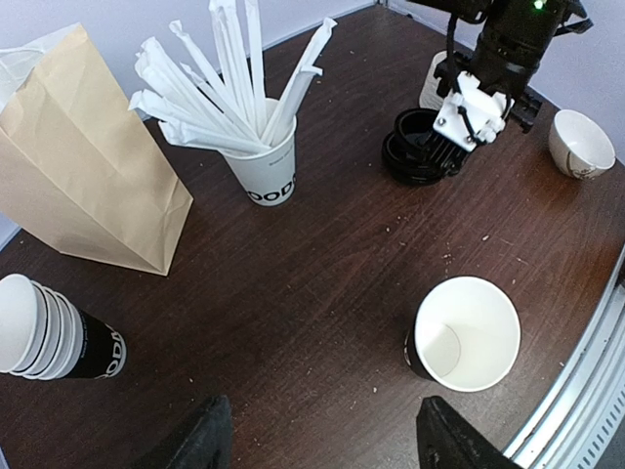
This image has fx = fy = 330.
Quick one: depth of the spot at pixel [146, 141]? Answer: Depth: 29.4cm.
Quick one: depth of the spot at pixel [277, 450]? Answer: Depth: 28.4cm.
Quick one: depth of the spot at pixel [213, 371]? Answer: Depth: 32.1cm.
Quick one: depth of the spot at pixel [187, 78]? Answer: Depth: 25.1cm.
